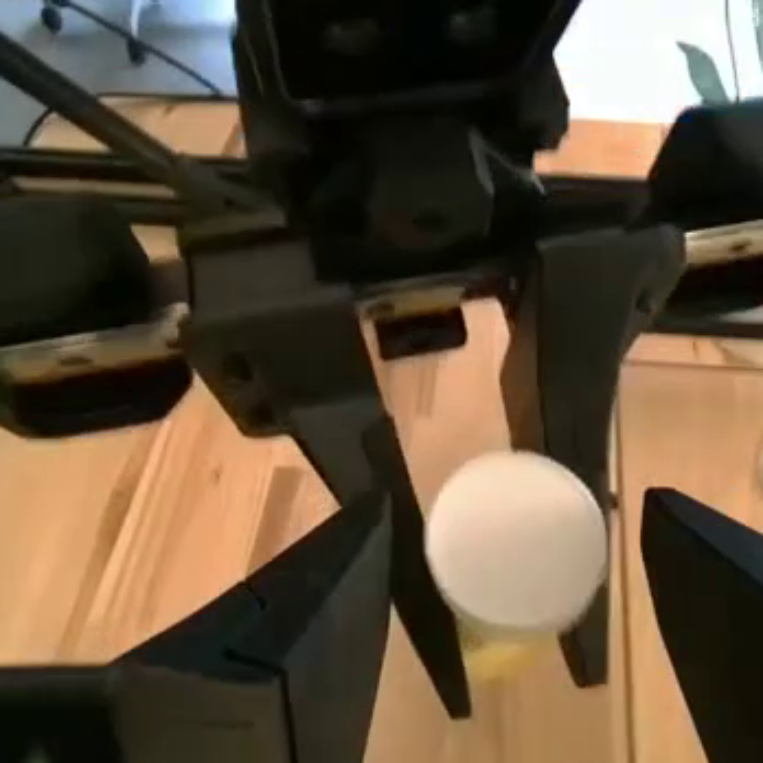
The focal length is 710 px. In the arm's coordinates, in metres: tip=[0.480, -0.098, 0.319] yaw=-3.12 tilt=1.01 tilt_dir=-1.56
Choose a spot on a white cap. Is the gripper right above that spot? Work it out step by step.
White cap: at (518, 533)
Where the gripper would land: (529, 517)
Gap right in the picture ≈ -0.002 m
Gap up in the picture ≈ -0.007 m
Picture right, in the arm's axes = (cos(yaw), sin(yaw)) = (cos(-3.12), sin(-3.12)) = (-1.000, -0.022)
Picture up, in the arm's axes = (-sin(yaw), cos(yaw)) = (0.022, -1.000)
Move = gap right × picture right + gap up × picture up = -0.002 × (-1.000, -0.022) + (-0.007) × (0.022, -1.000) = (0.002, 0.007) m
Goal = tip + move = (0.480, -0.098) + (0.002, 0.007) = (0.482, -0.091) m
Length of the move = √(0.002² + 0.007²) = 0.007 m
Lined up (within 0.02 m)? 0.007 < 0.02, so yes
